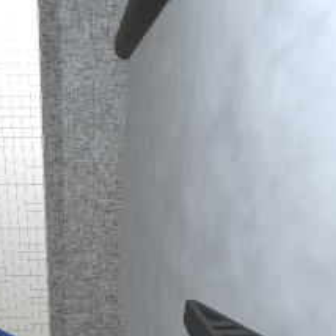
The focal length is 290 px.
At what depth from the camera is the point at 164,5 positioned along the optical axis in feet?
1.989

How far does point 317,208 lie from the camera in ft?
0.702

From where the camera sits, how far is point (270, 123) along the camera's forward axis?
268mm

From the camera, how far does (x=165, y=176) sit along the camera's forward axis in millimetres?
551

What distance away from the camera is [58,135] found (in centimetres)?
104.3

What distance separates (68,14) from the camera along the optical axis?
100.0 cm

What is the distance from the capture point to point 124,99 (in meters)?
1.092
